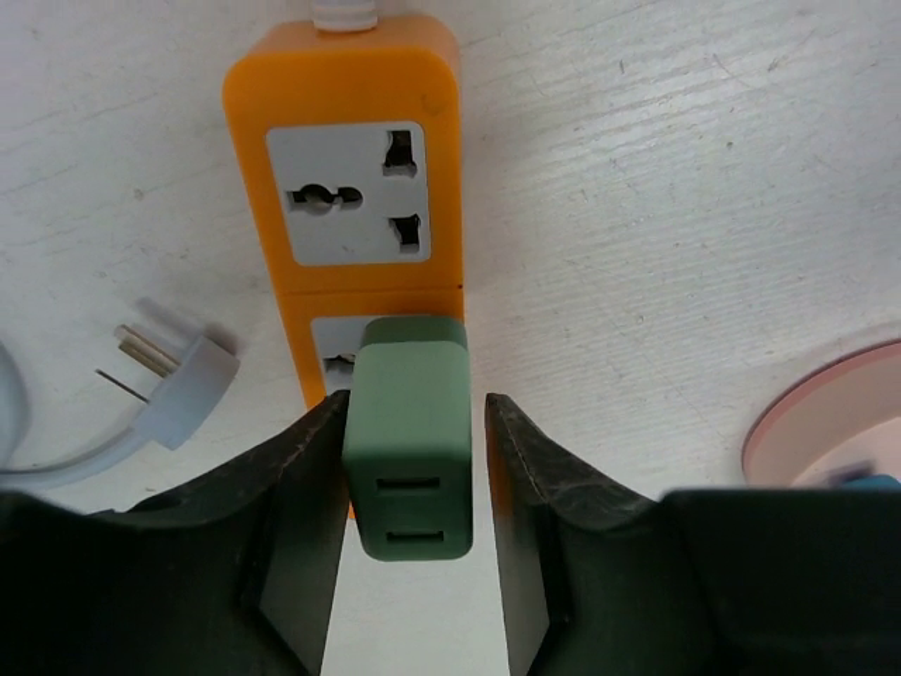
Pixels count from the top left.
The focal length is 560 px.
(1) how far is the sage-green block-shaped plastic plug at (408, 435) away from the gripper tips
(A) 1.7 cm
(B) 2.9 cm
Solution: (B)
